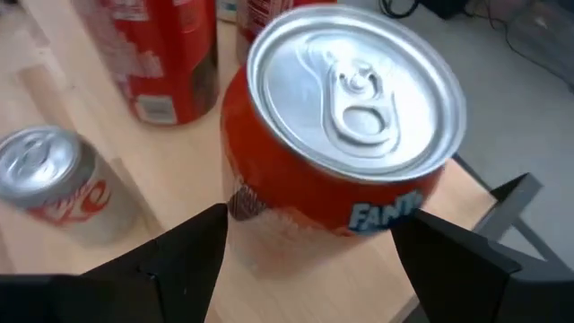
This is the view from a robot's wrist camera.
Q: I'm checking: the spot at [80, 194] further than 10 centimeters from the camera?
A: Yep.
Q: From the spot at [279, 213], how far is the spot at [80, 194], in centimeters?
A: 18.8 centimeters.
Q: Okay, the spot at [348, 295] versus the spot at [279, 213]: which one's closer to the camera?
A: The spot at [279, 213].
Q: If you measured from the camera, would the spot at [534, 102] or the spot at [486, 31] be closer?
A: The spot at [534, 102].
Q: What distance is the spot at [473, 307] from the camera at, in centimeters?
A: 6.7 centimeters.
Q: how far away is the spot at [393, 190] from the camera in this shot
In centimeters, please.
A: 7.3 centimeters.
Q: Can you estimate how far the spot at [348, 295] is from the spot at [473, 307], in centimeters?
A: 10.8 centimeters.
